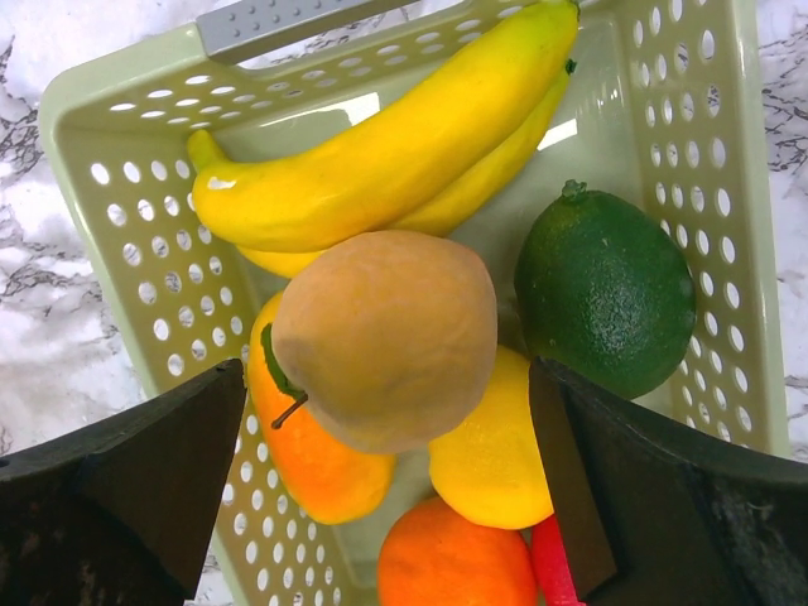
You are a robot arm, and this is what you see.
1. Is the dark green fruit less than 2 in from where the fingers end?
Nope
2. Tell me the sideways offset of the yellow lemon relative to the end effector.
1.5 in right
3. Should the hand be moved left or right to match up with the basket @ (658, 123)?
Right
4. How far does the hand need to go straight ahead to be even with the basket?
About 3.4 in
